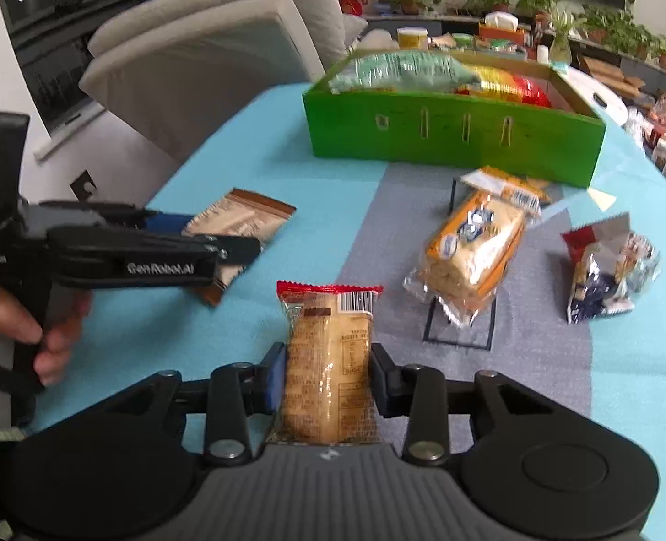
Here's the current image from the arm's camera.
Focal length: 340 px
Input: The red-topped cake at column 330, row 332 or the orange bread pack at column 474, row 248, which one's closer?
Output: red-topped cake
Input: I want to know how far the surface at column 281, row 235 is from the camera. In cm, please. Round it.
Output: 26
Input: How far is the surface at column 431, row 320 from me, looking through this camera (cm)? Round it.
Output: 19
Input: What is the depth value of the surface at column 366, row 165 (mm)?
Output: 310
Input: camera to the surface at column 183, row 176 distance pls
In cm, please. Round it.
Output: 35
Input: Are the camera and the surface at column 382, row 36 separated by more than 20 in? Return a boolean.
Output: true
